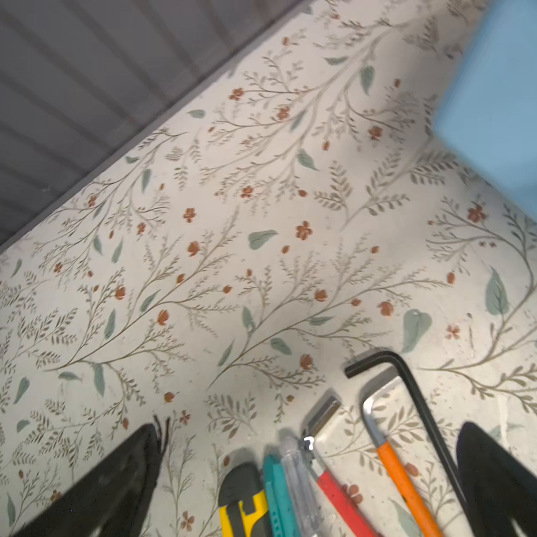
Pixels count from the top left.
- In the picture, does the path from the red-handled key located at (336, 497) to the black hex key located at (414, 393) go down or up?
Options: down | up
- up
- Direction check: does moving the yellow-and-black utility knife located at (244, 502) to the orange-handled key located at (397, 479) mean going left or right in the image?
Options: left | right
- right
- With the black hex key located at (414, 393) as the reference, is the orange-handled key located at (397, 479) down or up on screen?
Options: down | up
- down
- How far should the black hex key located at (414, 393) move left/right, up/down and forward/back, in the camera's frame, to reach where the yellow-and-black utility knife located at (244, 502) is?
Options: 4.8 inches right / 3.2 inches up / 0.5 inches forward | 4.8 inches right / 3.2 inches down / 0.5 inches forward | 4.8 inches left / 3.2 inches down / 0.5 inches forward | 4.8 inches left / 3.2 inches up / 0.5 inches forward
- 4.8 inches left / 3.2 inches down / 0.5 inches forward
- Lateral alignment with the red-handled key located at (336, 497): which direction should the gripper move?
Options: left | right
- right
